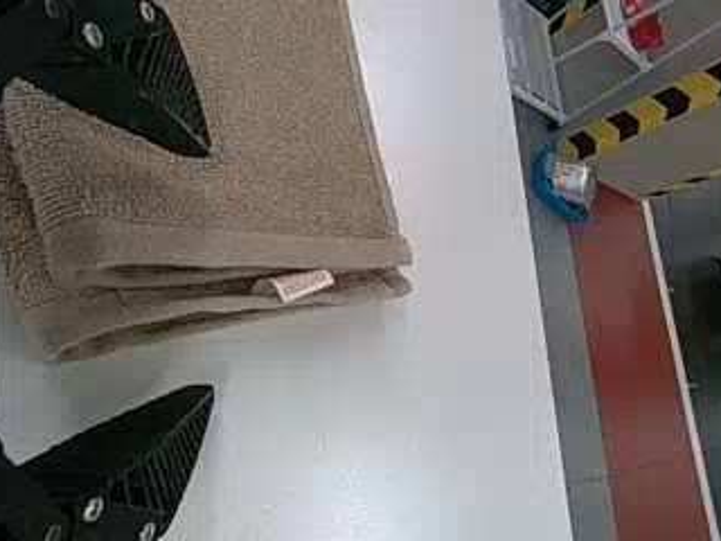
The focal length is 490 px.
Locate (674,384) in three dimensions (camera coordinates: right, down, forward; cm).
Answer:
(156.9, 57.0, 231.0)

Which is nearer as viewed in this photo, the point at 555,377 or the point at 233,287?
the point at 233,287

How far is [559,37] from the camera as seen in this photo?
2199 mm

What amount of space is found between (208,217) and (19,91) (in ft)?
0.240

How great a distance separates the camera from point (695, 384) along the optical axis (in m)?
2.467

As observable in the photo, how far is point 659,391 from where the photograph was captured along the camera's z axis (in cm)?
219.1

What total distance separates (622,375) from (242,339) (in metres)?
2.190

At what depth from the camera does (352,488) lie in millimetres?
231

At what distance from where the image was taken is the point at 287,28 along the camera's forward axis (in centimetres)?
26.9

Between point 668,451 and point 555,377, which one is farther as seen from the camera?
point 668,451

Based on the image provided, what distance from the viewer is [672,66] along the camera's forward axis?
5.751ft

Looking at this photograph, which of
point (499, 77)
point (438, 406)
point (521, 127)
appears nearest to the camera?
point (438, 406)

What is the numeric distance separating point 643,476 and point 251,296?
2273 mm

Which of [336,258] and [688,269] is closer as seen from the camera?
[336,258]

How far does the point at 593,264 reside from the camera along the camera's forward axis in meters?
2.095

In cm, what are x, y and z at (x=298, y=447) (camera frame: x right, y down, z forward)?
(-2.7, 7.9, 22.1)

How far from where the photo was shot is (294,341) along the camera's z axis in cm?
23.3

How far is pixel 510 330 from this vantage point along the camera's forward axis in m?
0.330

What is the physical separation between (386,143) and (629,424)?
2120 millimetres

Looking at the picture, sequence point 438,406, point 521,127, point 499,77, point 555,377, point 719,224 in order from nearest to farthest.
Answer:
1. point 438,406
2. point 499,77
3. point 555,377
4. point 521,127
5. point 719,224

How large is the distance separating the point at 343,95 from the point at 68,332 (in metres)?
0.186

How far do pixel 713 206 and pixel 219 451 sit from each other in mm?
4308

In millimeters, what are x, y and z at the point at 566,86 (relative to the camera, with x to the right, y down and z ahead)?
(921, -822, 2105)
